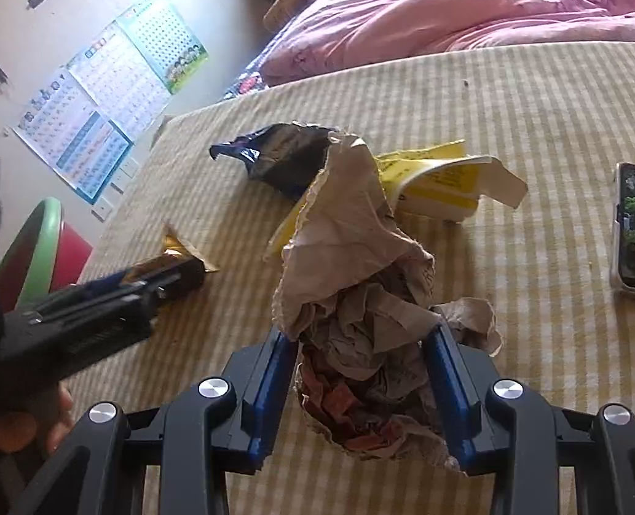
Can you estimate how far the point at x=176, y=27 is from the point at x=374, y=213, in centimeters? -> 225.6cm
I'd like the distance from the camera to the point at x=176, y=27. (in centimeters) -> 176.1cm
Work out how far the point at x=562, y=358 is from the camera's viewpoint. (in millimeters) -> 129mm
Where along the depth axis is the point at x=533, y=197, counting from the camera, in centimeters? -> 17.2cm
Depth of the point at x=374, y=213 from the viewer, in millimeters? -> 100mm
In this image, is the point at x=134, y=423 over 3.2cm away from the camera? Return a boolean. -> true
